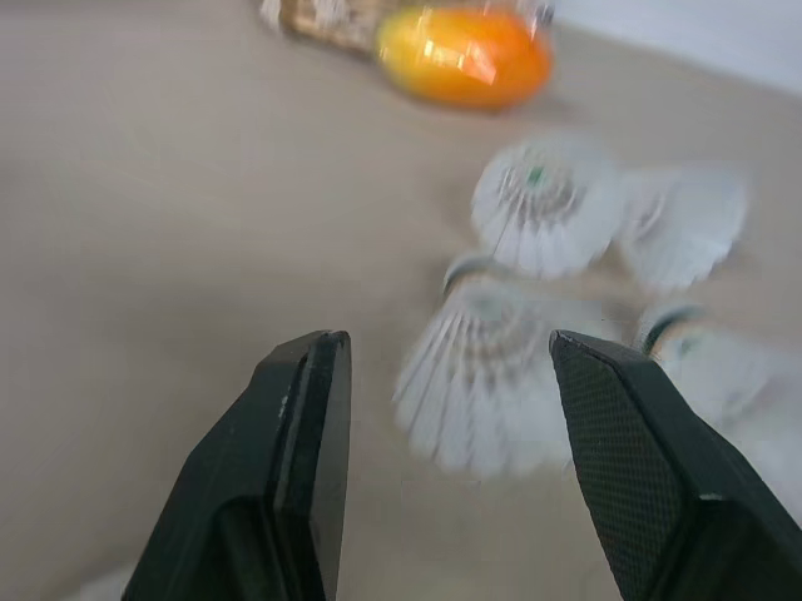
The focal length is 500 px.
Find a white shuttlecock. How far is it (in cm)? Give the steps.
Pixel: (546, 215)
Edge pixels: (473, 207), (622, 207)
Span in the image = 622 − 473 = 149 px
Real span ≈ 6.4 cm
Depth = focal length × real span ÷ span in the image = 500 × 6.4 ÷ 149 = 21.5 cm
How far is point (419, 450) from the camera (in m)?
0.14
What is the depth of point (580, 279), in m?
0.20
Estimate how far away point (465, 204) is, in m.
0.23
